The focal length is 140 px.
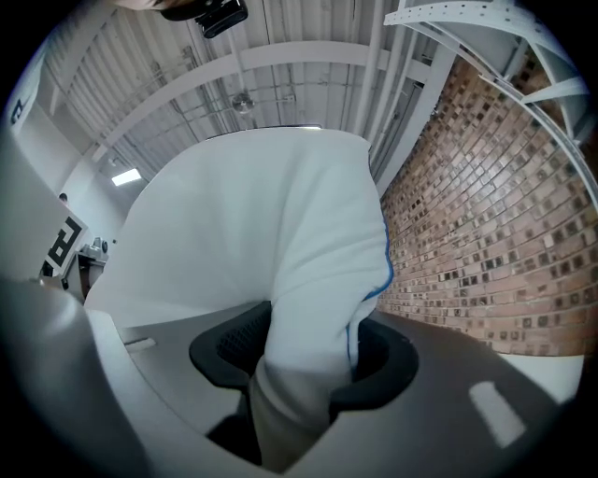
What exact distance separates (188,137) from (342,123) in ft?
7.410

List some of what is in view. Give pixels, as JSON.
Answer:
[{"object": "cushion", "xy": [281, 270]}]

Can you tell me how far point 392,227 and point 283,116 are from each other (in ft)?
6.164

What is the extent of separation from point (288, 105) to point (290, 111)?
7.2 cm

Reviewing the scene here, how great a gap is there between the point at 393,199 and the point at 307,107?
1.471 meters

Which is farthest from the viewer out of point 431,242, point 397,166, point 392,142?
point 392,142

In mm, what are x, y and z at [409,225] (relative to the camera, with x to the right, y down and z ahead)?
(1052, -103, 1164)

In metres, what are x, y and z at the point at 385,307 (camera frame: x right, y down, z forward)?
(1.014, 0.859, 1.437)

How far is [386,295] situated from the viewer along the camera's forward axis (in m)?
1.463

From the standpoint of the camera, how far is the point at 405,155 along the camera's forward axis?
1.155 m

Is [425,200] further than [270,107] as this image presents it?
No

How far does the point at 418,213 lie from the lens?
1.043m

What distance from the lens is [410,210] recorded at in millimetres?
1151

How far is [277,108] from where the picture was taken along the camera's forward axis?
1.326m

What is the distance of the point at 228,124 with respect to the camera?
147.1 cm

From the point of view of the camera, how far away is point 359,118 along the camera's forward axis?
3.409 ft

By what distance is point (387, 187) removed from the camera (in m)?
1.598

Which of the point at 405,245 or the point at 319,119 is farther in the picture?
the point at 319,119
